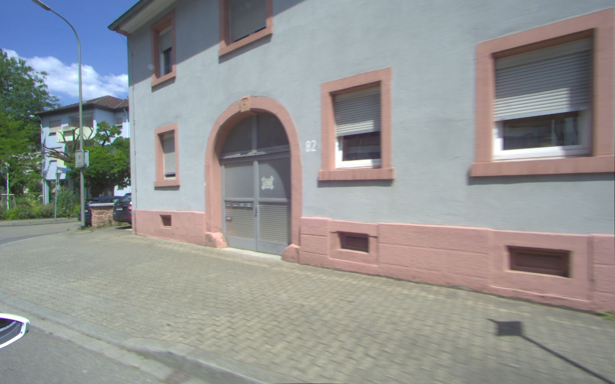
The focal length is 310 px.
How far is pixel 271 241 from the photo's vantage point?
7180mm

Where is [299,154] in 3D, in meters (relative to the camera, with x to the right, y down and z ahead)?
(-0.16, -0.82, 6.21)

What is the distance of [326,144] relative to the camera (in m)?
5.76

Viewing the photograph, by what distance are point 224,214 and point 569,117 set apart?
280 inches

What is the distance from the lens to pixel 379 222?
5.14m

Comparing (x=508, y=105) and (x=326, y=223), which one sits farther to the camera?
(x=326, y=223)

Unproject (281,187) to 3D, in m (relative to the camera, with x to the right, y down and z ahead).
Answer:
(-0.58, -0.23, 6.91)

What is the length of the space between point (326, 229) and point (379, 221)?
3.34ft

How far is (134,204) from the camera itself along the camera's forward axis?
1082cm

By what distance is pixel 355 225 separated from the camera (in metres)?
5.38

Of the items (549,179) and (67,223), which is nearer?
(549,179)

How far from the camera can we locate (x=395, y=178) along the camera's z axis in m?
4.96

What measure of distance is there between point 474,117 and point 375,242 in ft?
7.52

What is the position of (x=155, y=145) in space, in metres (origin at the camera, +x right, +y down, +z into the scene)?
(-4.78, -1.59, 9.88)

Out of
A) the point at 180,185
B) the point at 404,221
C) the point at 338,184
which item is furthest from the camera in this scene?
the point at 180,185

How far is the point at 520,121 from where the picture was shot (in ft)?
14.3

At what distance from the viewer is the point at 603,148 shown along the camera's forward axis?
3.49m

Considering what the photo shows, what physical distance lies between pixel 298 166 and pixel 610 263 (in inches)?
184

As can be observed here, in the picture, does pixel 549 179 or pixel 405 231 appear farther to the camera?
pixel 405 231

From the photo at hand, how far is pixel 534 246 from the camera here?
151 inches

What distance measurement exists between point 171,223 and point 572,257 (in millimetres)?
9386

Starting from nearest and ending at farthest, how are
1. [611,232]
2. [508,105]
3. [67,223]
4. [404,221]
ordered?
1. [611,232]
2. [508,105]
3. [404,221]
4. [67,223]

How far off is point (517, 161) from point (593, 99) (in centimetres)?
98
